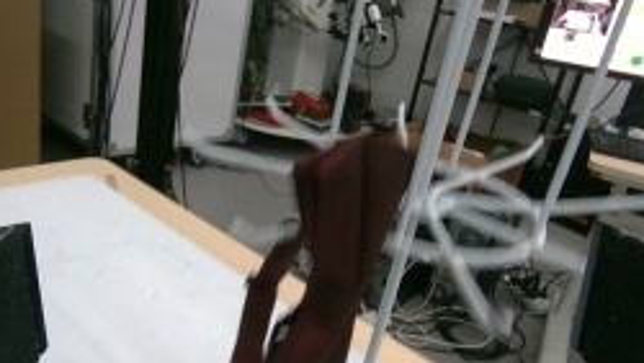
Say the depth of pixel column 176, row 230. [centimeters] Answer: It's 61.0 cm away.
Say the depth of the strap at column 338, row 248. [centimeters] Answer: It's 19.8 cm away.
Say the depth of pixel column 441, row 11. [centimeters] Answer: It's 338.2 cm away.
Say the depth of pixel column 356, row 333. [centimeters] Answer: It's 49.0 cm away.
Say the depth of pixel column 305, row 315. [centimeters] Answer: It's 20.7 cm away.
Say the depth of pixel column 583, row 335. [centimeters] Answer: It's 9.8 cm away.
